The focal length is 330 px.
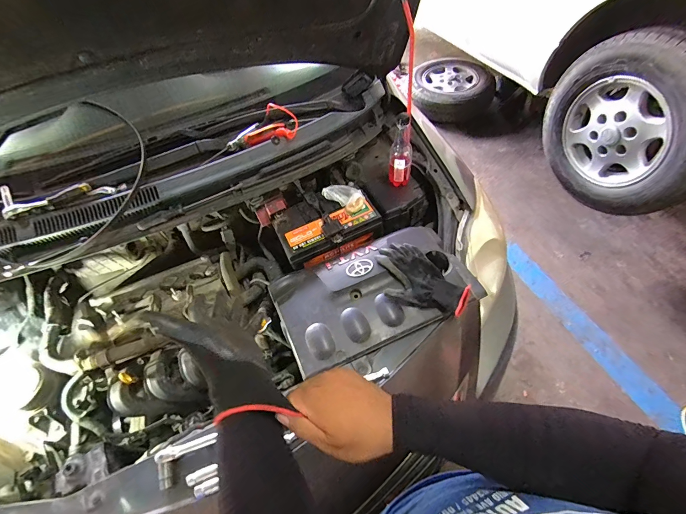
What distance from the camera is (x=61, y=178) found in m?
0.804

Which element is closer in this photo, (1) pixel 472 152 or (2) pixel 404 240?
(2) pixel 404 240

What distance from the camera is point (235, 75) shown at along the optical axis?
43.89 inches

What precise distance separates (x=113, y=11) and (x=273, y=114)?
347 mm

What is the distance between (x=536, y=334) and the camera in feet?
4.637

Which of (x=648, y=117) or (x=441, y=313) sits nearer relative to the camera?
(x=441, y=313)

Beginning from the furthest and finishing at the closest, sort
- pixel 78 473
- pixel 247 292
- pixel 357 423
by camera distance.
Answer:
pixel 247 292 > pixel 78 473 > pixel 357 423

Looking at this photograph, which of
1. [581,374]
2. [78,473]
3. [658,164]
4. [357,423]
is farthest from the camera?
[581,374]

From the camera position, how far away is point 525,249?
1639 mm

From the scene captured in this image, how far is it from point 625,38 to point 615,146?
0.338 m

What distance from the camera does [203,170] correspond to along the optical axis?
0.792 metres

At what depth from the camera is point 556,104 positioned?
4.394ft

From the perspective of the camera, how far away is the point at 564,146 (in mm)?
1359

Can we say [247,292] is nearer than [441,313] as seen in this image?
No

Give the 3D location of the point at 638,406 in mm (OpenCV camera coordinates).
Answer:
(1078, 546, 1217)

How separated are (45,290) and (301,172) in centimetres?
74.6

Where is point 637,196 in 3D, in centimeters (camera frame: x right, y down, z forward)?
(103.6, -21.2, 117.4)

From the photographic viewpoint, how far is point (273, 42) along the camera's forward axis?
2.392ft

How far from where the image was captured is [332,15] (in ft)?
2.279

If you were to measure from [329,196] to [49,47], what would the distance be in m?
0.582

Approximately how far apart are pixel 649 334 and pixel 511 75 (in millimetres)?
1273

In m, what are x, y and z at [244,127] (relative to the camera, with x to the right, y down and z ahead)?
(-0.246, -0.325, 0.835)

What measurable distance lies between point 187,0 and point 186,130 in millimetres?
277
